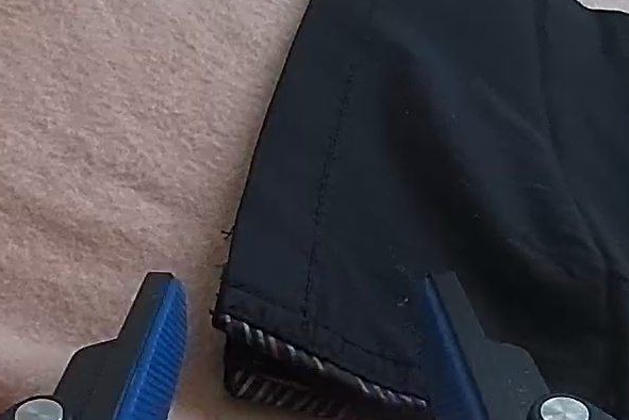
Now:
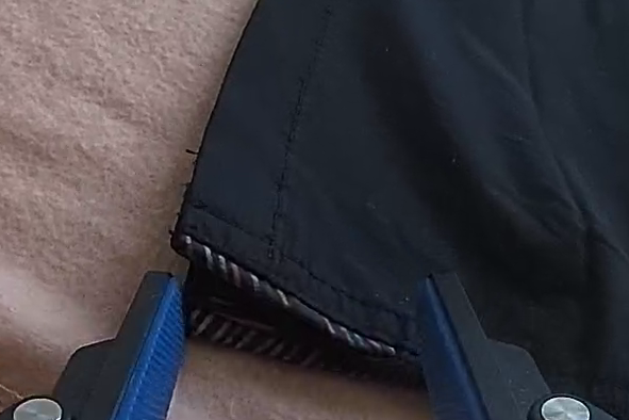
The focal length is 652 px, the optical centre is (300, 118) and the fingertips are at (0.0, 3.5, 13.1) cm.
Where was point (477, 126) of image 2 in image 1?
[495, 179]
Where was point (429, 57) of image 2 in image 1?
[446, 115]
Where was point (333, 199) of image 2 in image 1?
[359, 264]
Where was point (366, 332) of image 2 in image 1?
[398, 388]
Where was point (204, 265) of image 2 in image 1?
[243, 340]
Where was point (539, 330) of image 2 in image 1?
[563, 369]
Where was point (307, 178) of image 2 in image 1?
[336, 251]
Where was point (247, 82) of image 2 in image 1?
[274, 159]
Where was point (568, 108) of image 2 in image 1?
[586, 148]
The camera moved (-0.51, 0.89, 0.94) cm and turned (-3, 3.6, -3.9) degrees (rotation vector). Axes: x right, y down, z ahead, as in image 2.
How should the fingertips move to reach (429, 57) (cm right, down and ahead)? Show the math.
Match in image 1: (446, 115)
Lens distortion: small
Without the rotation = (446, 115) rotated by (3, -3.6, 3.9) degrees = (405, 90)
Parallax in y = 90 - 57 = 33 px
Pixels from centre = 90 - 118 = -28 px
Depth = (focal length * move down - pixels from centre * move ahead) / parallax = (652 * 0.89 - (-28) * 0.94) / 33 = (580.28 - (-26.32)) / 33 = 606.6 / 33 = 18.4 cm
Right of the camera = (x - centre x) * depth / focal length = (429 - 300) * 18.4 / 652 = 3.6 cm
Down from the camera = (y - centre y) * depth / focal length = (57 - 118) * 18.4 / 652 = -1.7 cm
From the fingertips = (right, down, depth) - fingertips = (3.6, -1.7, 18.4) - (0.0, 3.5, 13.1) = (3.6, -5.2, 5.3) cm
Is that point where the fingertips would close? no
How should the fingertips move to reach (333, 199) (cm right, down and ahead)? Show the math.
Match in image 1: (359, 264)
Lens distortion: too large to triangulate
Depth by eye: about 14.3 cm
Right of the camera = (x - centre x) * depth / focal length = (333 - 300) * 14.3 / 652 = 0.7 cm
Down from the camera = (y - centre y) * depth / focal length = (199 - 118) * 14.3 / 652 = 1.8 cm
From the fingertips = (right, down, depth) - fingertips = (0.7, 1.8, 14.3) - (0.0, 3.5, 13.1) = (0.7, -1.7, 1.2) cm
Is that point where the fingertips would close? no
